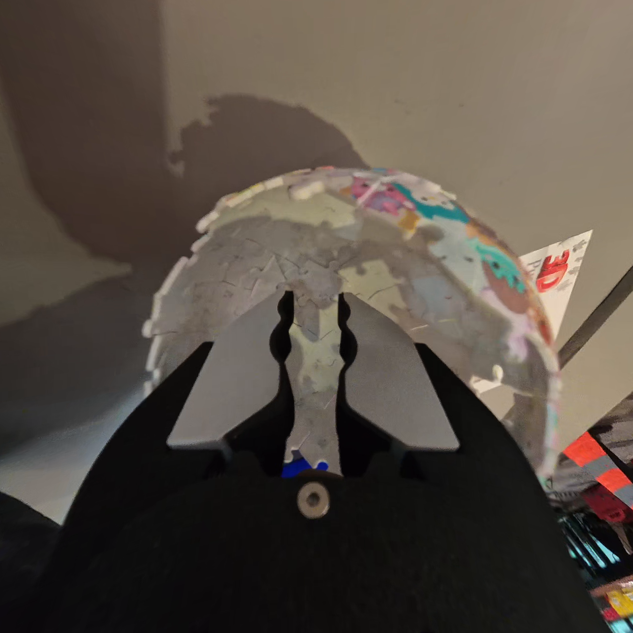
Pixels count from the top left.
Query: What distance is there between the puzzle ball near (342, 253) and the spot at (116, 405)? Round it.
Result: 19 centimeters
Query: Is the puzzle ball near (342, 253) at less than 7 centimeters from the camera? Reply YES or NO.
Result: NO
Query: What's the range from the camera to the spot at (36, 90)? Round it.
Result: 10 centimeters
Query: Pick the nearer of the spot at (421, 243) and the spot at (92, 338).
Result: the spot at (421, 243)
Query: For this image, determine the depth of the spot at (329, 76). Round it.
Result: 11 centimeters
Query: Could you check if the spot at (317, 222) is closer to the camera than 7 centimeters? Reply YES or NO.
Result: NO
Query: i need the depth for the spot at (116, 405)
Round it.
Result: 19 centimeters
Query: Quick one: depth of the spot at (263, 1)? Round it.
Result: 9 centimeters
